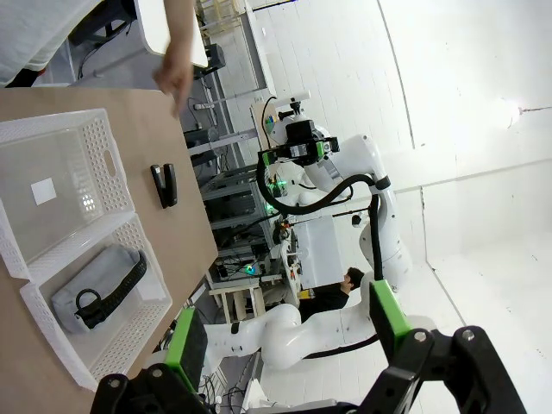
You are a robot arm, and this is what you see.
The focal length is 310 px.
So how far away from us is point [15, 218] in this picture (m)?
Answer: 0.352
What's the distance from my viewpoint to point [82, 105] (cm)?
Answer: 53.3
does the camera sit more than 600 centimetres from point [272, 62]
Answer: No
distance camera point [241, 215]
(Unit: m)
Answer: 2.669
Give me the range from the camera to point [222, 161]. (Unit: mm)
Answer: 3749
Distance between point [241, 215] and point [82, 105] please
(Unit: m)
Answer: 2.153
